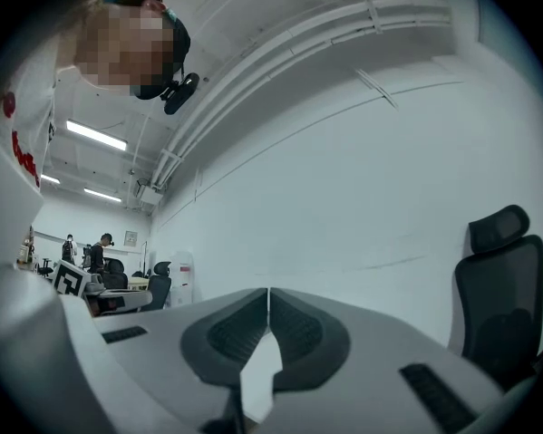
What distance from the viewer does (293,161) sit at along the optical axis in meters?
0.981

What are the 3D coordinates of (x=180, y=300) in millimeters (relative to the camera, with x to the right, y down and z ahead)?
(-1024, 939, 1222)

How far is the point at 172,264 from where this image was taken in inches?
51.88

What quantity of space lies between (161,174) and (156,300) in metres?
2.244

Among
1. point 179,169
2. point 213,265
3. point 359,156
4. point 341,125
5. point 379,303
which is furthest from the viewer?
point 179,169

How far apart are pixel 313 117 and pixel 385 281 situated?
1.227 metres

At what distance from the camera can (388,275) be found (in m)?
0.496

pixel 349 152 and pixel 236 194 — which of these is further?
pixel 236 194

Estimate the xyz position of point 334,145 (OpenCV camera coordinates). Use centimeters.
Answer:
(42.3, -48.0, 81.3)

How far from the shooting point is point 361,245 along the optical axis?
2.001 feet

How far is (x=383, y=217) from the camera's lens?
572 mm

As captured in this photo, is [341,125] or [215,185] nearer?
[341,125]

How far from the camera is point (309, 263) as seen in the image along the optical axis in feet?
2.431

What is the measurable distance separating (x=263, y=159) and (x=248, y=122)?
80.7cm

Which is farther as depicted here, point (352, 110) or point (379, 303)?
point (352, 110)

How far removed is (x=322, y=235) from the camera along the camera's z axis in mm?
741

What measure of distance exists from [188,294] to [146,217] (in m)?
4.381

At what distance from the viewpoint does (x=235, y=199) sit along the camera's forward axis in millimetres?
1274

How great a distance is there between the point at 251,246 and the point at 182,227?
154.5cm

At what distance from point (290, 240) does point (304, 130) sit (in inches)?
34.14

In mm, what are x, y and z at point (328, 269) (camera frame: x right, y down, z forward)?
(306, 279, 671)

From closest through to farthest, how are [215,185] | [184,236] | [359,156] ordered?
[359,156] < [215,185] < [184,236]

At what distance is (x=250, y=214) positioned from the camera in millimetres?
1105
